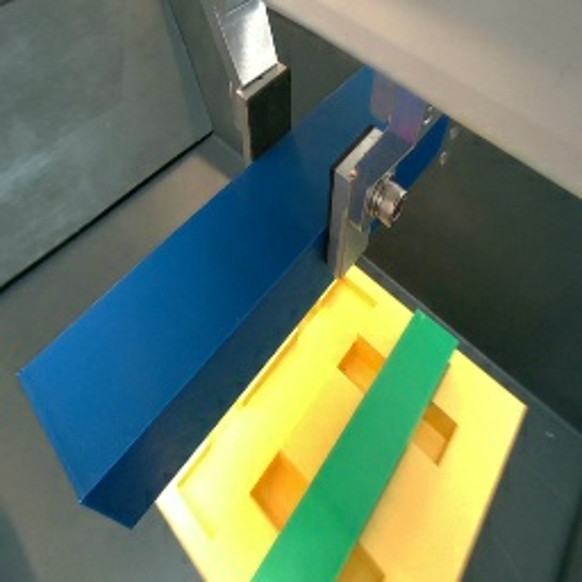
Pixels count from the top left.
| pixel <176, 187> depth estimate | 47.9cm |
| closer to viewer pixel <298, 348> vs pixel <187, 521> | pixel <187, 521> |
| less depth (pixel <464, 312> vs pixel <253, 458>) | pixel <253, 458> |
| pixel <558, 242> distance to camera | 26.9cm |
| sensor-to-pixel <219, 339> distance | 11.1cm |
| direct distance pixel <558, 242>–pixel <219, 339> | 28.2cm |
